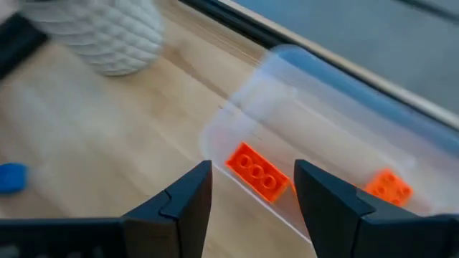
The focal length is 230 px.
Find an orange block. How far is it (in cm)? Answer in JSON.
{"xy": [268, 181], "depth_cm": 24.6}
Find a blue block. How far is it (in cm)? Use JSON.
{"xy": [13, 170], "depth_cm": 29.0}
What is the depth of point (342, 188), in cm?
7.5
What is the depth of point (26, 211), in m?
0.292
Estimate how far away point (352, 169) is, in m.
0.263
